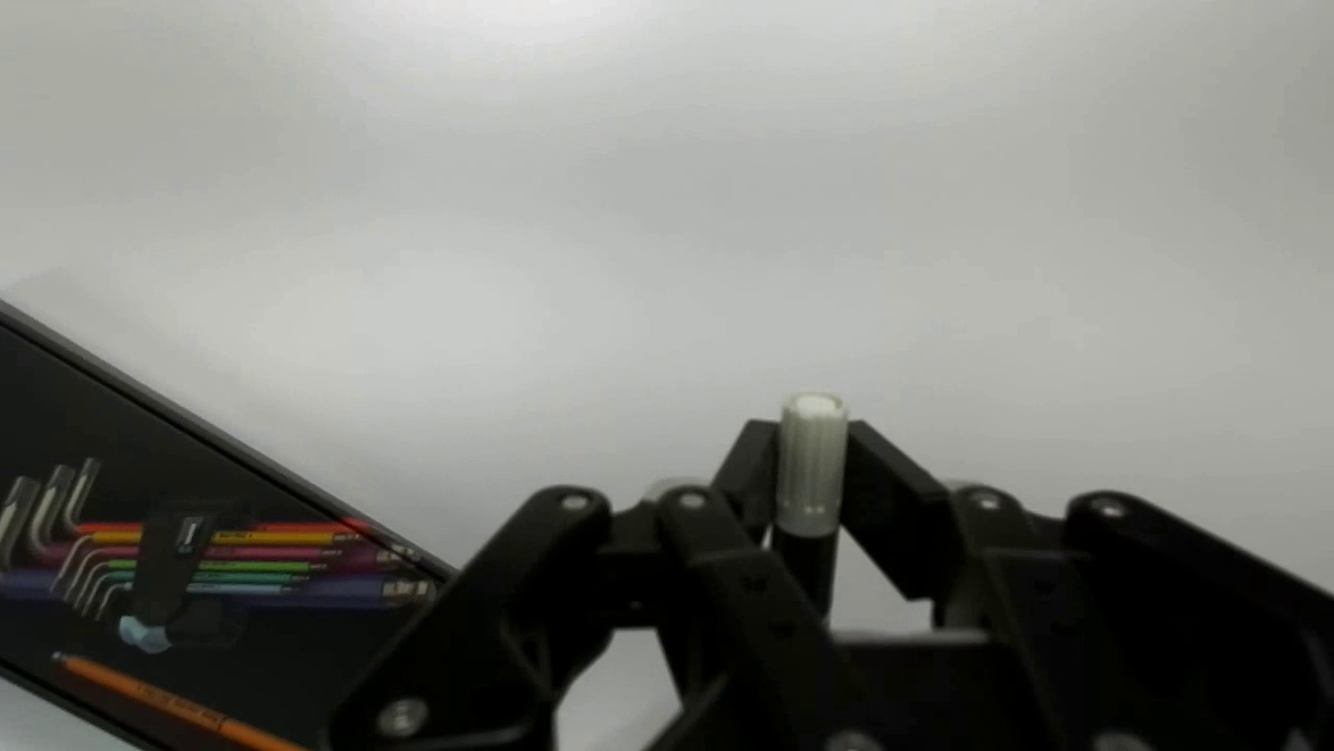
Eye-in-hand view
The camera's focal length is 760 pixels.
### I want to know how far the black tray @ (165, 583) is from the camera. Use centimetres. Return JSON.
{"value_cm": 26.2}

